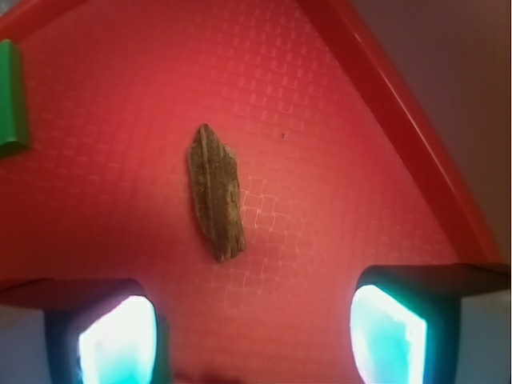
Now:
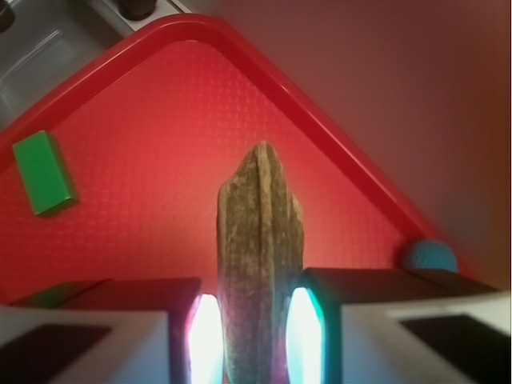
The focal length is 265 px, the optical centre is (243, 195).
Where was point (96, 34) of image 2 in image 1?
out of view
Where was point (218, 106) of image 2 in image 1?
[260, 49]
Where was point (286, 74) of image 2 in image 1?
[366, 24]
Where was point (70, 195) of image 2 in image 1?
[15, 137]
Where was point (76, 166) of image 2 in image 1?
[37, 96]
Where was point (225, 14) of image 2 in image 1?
out of view
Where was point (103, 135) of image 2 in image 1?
[85, 57]
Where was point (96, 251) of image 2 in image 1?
[42, 227]
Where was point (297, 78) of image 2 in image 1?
[380, 32]
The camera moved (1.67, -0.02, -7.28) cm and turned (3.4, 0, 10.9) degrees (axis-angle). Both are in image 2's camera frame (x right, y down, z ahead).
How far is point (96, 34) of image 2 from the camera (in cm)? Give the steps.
Same point in image 1: out of view, so can't triangulate
Estimated depth ≈ 23.6 cm
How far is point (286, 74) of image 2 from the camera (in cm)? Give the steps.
Same point in image 1: (366, 24)
Lens distortion: too large to triangulate
Estimated depth ≈ 23.6 cm
